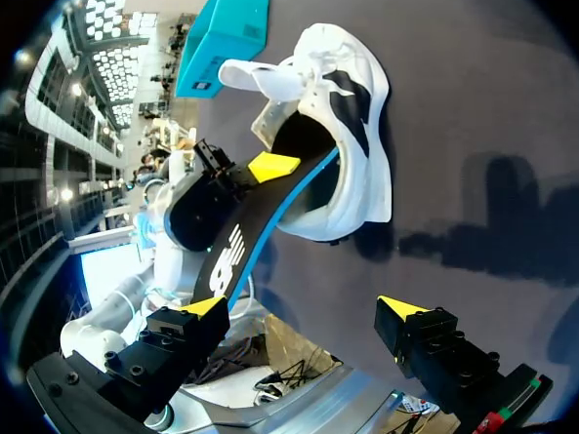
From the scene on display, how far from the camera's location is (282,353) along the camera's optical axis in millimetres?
2157

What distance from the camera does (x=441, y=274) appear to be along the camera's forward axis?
17.0cm

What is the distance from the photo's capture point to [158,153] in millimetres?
3678

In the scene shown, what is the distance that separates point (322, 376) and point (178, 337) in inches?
30.06

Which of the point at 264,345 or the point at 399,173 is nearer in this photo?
the point at 399,173

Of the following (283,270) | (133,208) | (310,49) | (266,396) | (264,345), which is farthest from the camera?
(133,208)

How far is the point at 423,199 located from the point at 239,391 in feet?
10.210

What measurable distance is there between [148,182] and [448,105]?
3.520 metres

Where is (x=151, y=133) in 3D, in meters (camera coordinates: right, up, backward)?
(-4.737, 2.890, -5.438)

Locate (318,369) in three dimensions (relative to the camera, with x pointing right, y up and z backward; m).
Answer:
(0.270, -1.531, -1.637)

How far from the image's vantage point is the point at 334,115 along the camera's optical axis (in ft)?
0.507

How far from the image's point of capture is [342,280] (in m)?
0.285

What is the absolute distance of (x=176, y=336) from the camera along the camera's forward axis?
0.063 m

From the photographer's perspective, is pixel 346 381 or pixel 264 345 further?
pixel 264 345

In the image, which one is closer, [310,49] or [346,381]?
[310,49]

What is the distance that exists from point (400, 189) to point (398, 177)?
1.4 centimetres

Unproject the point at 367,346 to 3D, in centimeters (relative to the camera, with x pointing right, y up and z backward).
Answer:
(11.9, -20.3, -25.7)

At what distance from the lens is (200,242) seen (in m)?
0.212

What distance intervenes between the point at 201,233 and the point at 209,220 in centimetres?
1.7

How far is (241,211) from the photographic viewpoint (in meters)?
0.178

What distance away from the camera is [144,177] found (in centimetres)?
265.5

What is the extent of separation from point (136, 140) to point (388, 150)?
8.039m

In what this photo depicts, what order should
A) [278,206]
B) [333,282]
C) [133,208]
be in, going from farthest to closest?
1. [133,208]
2. [333,282]
3. [278,206]
